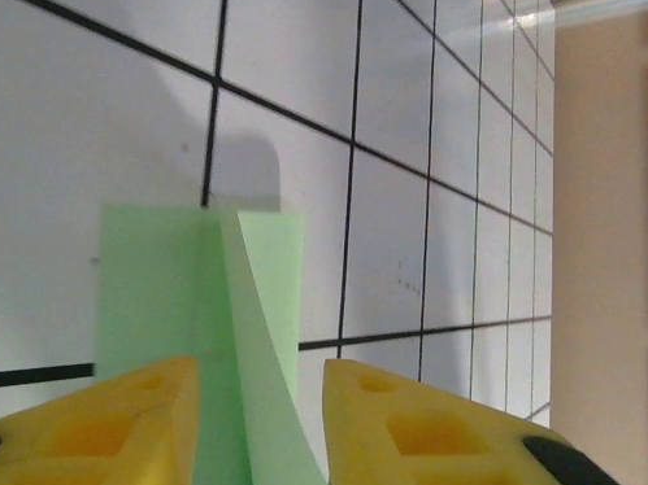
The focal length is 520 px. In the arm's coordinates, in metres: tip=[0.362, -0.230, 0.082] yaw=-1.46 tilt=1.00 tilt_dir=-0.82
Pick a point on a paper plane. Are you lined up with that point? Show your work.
Paper plane: at (175, 283)
Where the gripper would land if lowered straight down: (51, 332)
Offset right in the image ≈ 0.044 m
Offset up in the image ≈ 0.010 m
Image right, in the arm's axes = (cos(yaw), sin(yaw)) = (cos(-1.46), sin(-1.46)) = (0.111, -0.994)
Image up, in the arm's axes = (-sin(yaw), cos(yaw)) = (0.994, 0.111)
Move = offset right × image right + offset up × image up = 0.044 × (0.111, -0.994) + 0.010 × (0.994, 0.111) = (0.015, -0.043) m
Target = tip + move = (0.362, -0.230) + (0.015, -0.043) = (0.377, -0.273) m
Length of the move = √(0.015² + (-0.043)²) = 0.046 m
Lined up (within 0.02 m)? 0.046 ≥ 0.02, so no
